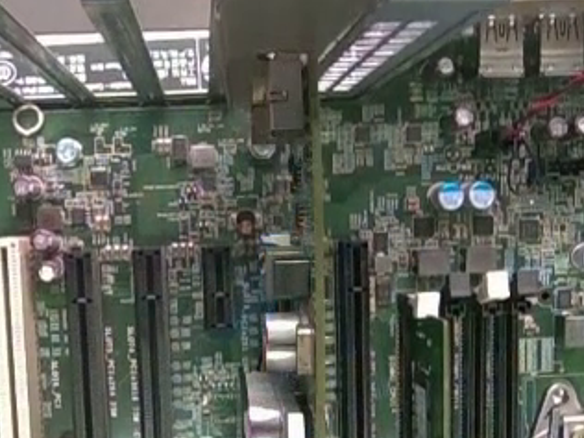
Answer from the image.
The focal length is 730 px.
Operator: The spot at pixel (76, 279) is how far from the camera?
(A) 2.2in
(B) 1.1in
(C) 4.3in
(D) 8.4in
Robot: D
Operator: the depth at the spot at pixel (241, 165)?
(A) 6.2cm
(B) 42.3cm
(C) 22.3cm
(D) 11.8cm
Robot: C
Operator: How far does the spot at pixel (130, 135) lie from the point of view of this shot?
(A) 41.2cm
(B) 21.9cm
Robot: B
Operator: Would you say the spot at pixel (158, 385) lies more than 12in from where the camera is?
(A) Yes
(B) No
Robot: B
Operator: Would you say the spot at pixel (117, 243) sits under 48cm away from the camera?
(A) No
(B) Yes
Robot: B
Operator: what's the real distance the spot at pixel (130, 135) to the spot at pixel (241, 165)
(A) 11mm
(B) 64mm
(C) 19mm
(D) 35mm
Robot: D
